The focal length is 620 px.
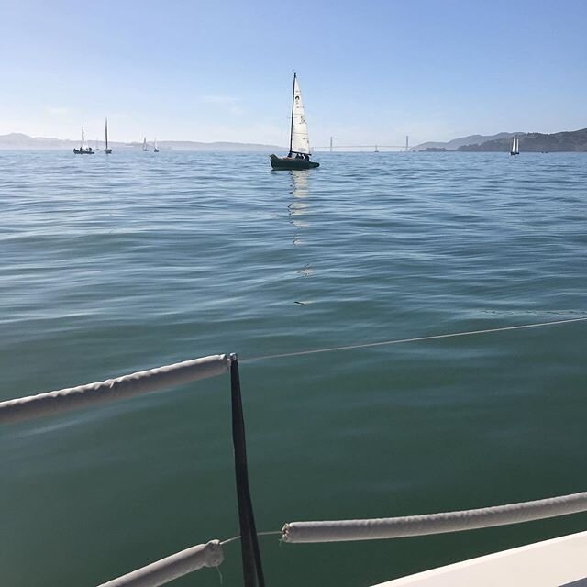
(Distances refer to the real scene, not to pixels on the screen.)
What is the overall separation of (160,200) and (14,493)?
70.2ft

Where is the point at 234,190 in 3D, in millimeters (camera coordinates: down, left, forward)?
(-5191, 2976, 31391)

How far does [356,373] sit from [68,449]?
2.66m

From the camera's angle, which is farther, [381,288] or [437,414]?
[381,288]

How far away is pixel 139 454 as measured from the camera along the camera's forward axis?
4527 mm

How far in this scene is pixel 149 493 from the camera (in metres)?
4.03

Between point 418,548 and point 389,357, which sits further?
point 389,357

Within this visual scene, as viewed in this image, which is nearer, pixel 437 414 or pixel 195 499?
pixel 195 499

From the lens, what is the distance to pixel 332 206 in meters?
23.0

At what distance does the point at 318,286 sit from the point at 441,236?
6.29 m

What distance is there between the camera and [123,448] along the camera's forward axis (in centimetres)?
462

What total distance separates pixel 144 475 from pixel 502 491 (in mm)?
2369

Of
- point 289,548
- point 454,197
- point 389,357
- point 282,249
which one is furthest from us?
point 454,197

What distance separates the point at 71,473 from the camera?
4281mm

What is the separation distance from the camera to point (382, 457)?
446cm

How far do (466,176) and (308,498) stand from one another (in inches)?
1742

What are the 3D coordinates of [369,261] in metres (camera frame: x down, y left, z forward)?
(-0.59, -1.40, 11.56)

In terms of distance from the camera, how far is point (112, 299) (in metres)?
8.72

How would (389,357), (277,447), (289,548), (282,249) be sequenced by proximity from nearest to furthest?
(289,548) → (277,447) → (389,357) → (282,249)

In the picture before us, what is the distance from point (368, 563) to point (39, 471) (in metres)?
2.35

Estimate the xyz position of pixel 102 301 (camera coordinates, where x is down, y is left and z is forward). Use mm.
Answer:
(108, 2643, 8625)

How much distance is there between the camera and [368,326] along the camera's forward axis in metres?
7.52

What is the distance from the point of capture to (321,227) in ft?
55.9
